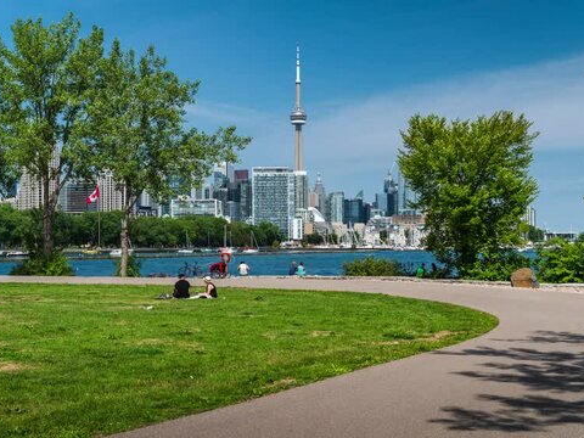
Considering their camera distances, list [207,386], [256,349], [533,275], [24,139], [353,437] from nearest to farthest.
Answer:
1. [353,437]
2. [207,386]
3. [256,349]
4. [533,275]
5. [24,139]

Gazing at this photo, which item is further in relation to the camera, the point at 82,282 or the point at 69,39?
the point at 69,39

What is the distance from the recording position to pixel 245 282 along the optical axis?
34.7 m

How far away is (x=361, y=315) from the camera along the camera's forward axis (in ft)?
62.0

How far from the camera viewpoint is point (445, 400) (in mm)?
8374

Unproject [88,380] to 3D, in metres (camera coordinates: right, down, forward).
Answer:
(-2.71, 2.14, 9.63)

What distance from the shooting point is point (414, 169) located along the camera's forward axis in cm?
3609

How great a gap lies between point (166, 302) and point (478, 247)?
18008 millimetres

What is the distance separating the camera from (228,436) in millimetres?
6820

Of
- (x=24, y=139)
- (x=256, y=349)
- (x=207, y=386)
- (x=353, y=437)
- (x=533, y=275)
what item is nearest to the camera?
(x=353, y=437)

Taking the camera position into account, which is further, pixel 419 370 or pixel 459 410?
pixel 419 370

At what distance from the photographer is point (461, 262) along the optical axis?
3649cm

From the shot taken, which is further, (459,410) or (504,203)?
(504,203)

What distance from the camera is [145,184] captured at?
128ft

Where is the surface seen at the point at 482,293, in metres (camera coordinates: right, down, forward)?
(6.96, 2.74, 26.40)

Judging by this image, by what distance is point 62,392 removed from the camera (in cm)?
888

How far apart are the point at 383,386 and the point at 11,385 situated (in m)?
4.75

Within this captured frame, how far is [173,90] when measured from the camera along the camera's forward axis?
38783mm

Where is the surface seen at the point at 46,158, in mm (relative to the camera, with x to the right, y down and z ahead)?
(-13491, -3314, 39850)

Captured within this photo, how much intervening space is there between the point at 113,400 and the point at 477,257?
97.0ft

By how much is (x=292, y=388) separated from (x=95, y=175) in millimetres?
34652

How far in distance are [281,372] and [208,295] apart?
564 inches

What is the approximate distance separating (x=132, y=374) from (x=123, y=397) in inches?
63.6
